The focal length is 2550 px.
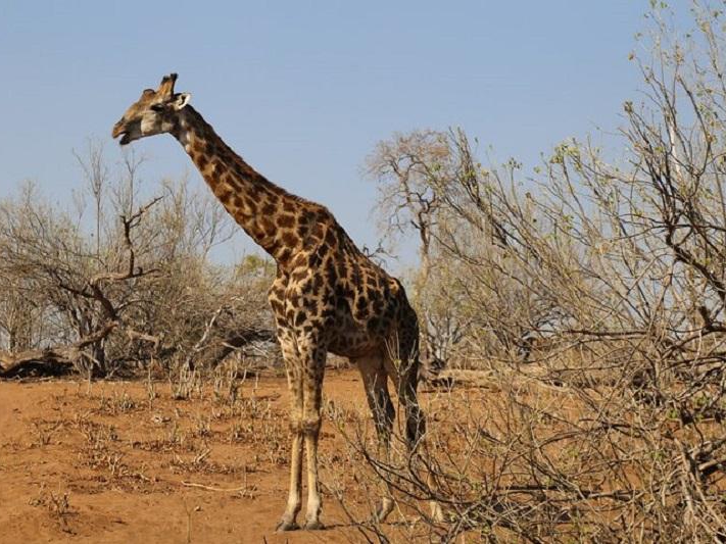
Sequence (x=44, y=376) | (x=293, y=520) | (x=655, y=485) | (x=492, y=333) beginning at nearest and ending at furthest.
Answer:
(x=655, y=485), (x=492, y=333), (x=293, y=520), (x=44, y=376)

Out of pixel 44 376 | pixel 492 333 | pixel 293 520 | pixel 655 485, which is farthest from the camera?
pixel 44 376

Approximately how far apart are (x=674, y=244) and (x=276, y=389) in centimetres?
2195

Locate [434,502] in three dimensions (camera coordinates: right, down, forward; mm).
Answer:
(374, 1207, 13335)

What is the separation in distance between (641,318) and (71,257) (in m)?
27.0

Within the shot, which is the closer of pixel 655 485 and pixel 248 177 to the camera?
pixel 655 485

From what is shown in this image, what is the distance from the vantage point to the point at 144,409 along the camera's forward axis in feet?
88.6

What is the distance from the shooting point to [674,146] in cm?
1276

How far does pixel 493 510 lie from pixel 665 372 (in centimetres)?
109

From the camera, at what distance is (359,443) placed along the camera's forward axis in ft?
40.0

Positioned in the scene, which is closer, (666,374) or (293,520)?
(666,374)

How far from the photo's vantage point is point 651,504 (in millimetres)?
11201

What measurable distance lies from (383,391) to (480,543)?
6.71 metres

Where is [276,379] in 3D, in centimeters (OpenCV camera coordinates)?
(-132, 164, 3891)

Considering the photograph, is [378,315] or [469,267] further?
[378,315]

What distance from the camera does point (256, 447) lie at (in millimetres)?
23908

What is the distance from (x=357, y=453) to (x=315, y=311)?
4295 millimetres

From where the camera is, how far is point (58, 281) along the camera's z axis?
123 ft

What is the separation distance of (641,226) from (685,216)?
519 mm

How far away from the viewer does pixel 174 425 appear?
24940 mm

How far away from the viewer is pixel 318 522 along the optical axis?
17.8 meters

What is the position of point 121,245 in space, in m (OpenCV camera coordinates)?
(-3.80, -0.42, 40.04)

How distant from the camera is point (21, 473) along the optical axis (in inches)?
829
